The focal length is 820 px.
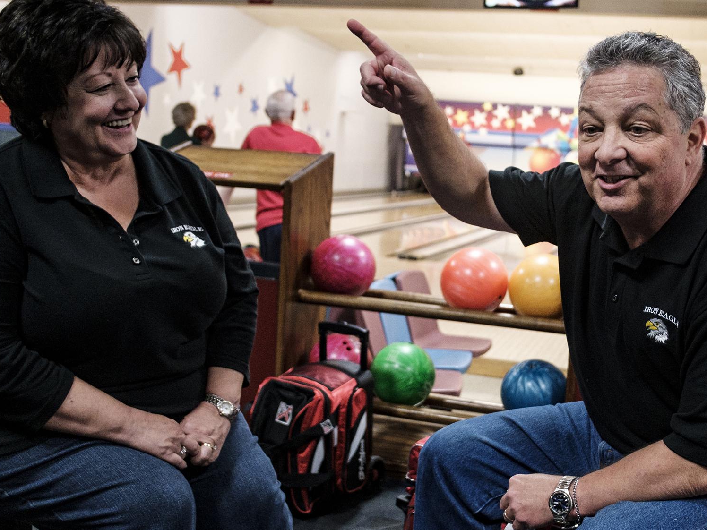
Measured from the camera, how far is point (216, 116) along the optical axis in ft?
29.5

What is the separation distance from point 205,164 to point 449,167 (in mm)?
1452

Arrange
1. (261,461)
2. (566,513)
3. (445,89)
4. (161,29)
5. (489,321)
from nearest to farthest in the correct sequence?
(566,513), (261,461), (489,321), (161,29), (445,89)

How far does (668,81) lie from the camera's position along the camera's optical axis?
1142mm

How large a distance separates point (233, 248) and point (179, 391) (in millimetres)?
287

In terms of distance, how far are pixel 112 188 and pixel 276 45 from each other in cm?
971

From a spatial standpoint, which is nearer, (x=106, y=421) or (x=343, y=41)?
(x=106, y=421)

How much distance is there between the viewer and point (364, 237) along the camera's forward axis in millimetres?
9261

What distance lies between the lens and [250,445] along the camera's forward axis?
1463 millimetres

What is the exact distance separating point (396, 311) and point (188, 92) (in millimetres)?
6366

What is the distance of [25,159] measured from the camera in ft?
4.16

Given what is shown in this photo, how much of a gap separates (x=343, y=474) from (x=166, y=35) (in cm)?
645

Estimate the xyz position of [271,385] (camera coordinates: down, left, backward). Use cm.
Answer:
(33, 23, -227)

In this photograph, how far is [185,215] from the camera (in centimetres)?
140

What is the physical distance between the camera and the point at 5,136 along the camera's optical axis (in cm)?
584

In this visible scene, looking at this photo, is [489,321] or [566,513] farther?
[489,321]

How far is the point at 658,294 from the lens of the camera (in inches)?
46.2

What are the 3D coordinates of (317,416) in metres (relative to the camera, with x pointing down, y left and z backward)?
(0.40, 0.10, -2.18)

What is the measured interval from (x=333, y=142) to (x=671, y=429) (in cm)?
1265

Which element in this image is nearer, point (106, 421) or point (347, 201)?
point (106, 421)

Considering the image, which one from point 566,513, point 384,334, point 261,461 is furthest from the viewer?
point 384,334

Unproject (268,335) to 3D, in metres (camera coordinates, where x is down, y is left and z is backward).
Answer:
(0.23, 0.27, -2.68)

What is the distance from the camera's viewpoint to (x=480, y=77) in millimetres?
15550
